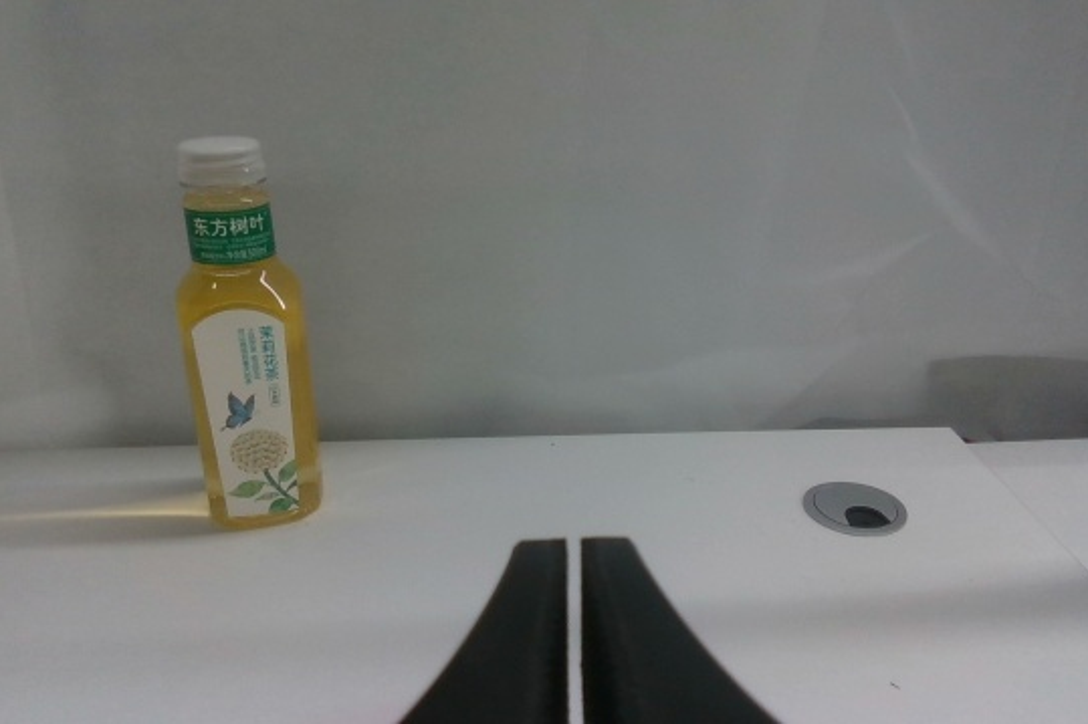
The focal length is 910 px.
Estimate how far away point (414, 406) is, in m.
0.63
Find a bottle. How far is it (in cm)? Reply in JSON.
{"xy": [239, 289], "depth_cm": 46.4}
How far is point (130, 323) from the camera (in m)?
0.59
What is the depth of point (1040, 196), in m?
0.62
